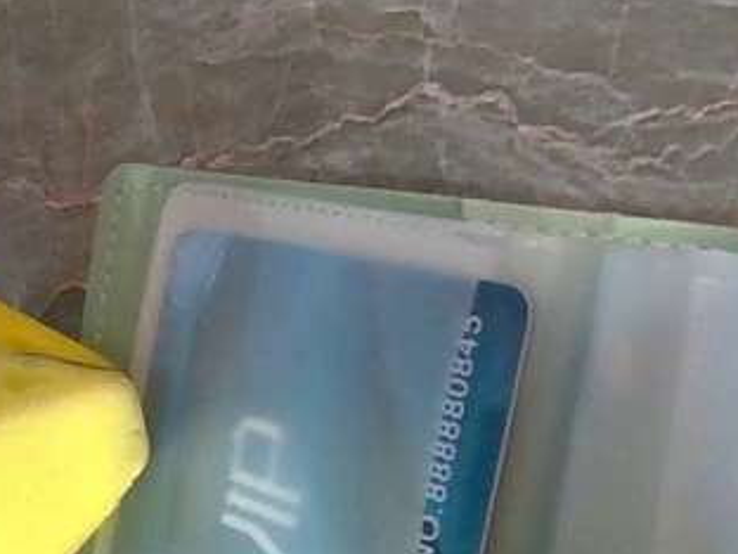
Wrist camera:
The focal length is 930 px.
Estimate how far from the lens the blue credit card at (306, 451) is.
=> 11.4 cm.
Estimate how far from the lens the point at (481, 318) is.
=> 10.2 cm.
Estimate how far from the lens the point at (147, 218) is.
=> 13.8 cm.
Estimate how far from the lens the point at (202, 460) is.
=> 12.4 cm.
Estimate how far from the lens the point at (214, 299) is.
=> 12.6 cm.
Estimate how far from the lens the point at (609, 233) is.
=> 9.8 cm.
